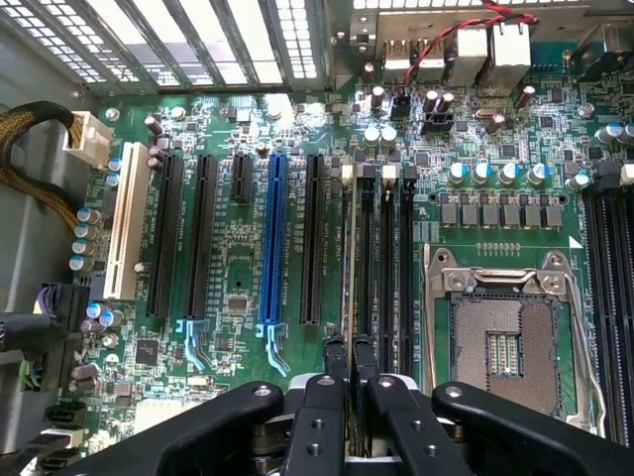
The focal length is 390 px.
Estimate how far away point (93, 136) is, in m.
0.211
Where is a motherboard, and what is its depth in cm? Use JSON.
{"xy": [304, 218], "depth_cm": 20.7}
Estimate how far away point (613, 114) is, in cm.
20.5
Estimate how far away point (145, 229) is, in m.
0.216
